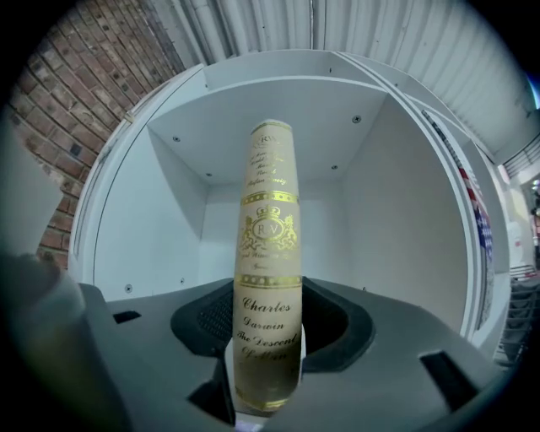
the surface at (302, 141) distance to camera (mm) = 207
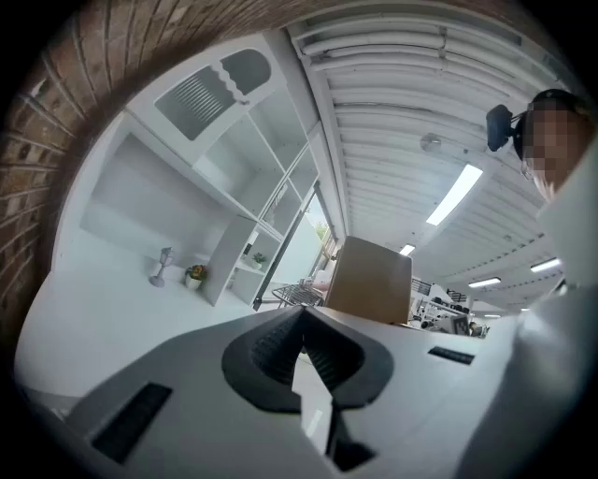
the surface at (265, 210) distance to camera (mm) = 746
